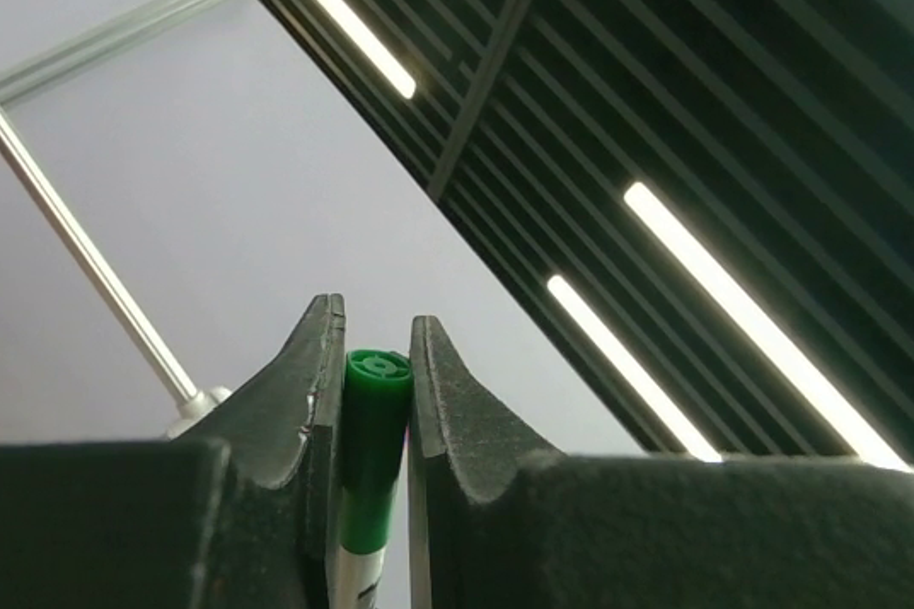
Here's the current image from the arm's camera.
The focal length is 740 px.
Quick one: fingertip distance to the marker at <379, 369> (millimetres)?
Distance is 22 mm.
